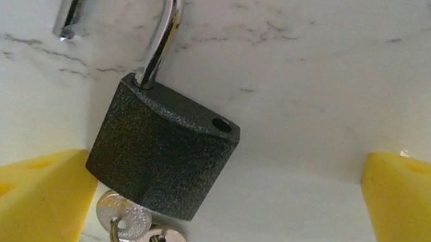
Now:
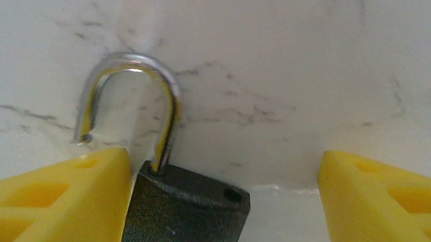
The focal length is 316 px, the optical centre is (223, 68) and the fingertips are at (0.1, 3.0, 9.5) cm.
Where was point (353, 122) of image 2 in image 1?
[379, 37]
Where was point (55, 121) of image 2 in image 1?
[42, 46]
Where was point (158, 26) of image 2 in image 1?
out of view
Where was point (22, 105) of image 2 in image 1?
[1, 28]
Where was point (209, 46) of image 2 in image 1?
out of view
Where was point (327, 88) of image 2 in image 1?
out of view
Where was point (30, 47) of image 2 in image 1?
out of view
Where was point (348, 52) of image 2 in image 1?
out of view
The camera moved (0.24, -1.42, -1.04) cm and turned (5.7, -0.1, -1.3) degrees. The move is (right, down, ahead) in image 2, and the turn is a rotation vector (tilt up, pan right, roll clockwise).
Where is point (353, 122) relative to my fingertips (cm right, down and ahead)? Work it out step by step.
In image 1: (379, 37)
Lens distortion: small
Corrected for the turn = (379, 37) rotated by (-5.7, 0.1, 1.3) degrees = (379, 72)
Parallax in y = 72 − 122 = -50 px
Pixels from centre = 72 − 68 = 4 px
Depth = (focal length × move down − pixels from centre × move ahead) / parallax = (316 × (-1.42) − 4 × (-1.04)) / (-50) = (-448.72 − (-4.16)) / (-50) = -444.56 / (-50) = 8.9 cm
Right of the camera = (x − centre x) × depth / focal length = (353 − 223) × 8.9 / 316 = 3.7 cm
Down from the camera = (y − centre y) × depth / focal length = (122 − 68) × 8.9 / 316 = 1.5 cm
Offset = (right, down, depth) − fingertips = (3.7, 1.5, 8.9) − (0.1, 3.0, 9.5) = (3.6, -1.5, -0.6) cm
Between the fingers? maybe
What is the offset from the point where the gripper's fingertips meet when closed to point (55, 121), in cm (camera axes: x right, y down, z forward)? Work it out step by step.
In image 1: (42, 46)
Lens distortion: small
Corrected for the turn = (42, 46) rotated by (-5.7, 0.1, 1.3) degrees = (43, 73)
Parallax in y = 73 − 121 = -48 px
Pixels from centre = 73 − 68 = 5 px
Depth = (focal length × move down − pixels from centre × move ahead) / parallax = (316 × (-1.42) − 5 × (-1.04)) / (-48) = (-448.72 − (-5.2)) / (-48) = -443.52 / (-48) = 9.2 cm
Right of the camera = (x − centre x) × depth / focal length = (55 − 223) × 9.2 / 316 = -4.9 cm
Down from the camera = (y − centre y) × depth / focal length = (121 − 68) × 9.2 / 316 = 1.5 cm
Offset = (right, down, depth) − fingertips = (-4.9, 1.5, 9.2) − (0.1, 3.0, 9.5) = (-5.0, -1.5, -0.3) cm
Between the fingers? no
